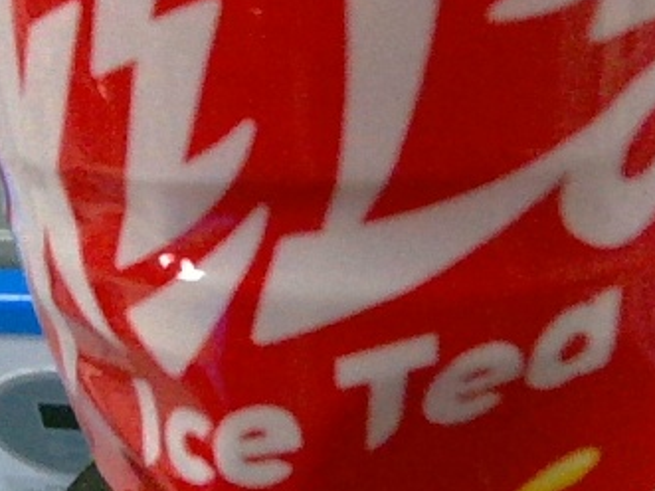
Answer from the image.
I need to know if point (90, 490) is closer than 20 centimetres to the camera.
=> yes
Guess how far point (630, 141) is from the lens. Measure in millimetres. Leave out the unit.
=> 54
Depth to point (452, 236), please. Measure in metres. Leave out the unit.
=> 0.053
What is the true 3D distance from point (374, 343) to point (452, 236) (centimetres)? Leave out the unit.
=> 0.9
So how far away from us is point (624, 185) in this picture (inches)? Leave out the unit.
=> 2.1
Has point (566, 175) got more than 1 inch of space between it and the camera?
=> yes
